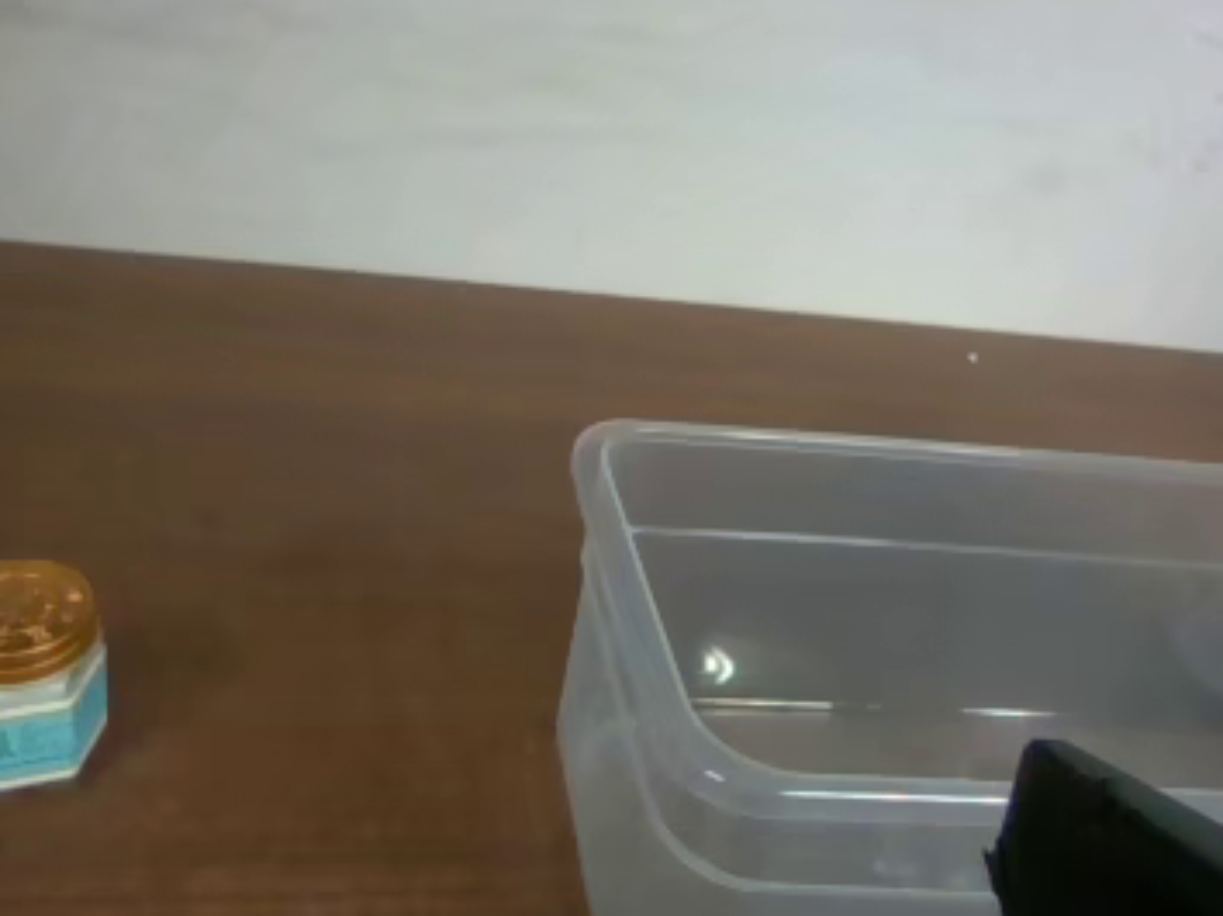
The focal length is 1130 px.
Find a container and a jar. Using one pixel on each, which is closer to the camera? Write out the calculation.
Container: pixel (875, 610), depth ≈ 35.0 cm
Jar: pixel (19, 637), depth ≈ 27.7 cm
Comparison: 27.7 < 35.0
Closer to the camera: jar
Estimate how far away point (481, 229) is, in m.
0.626
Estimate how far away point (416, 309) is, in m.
0.599
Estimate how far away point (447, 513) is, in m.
0.438
